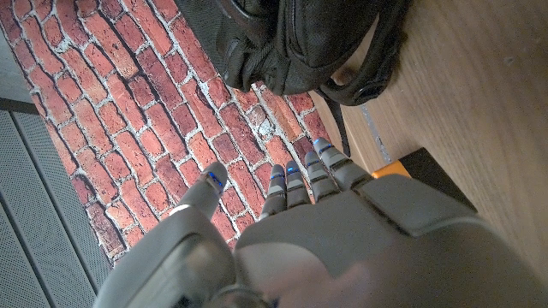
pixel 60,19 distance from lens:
59.6 centimetres
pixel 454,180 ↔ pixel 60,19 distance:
102.7 centimetres
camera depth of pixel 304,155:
58.8 centimetres
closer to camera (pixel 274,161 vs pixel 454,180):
Pixel 454,180
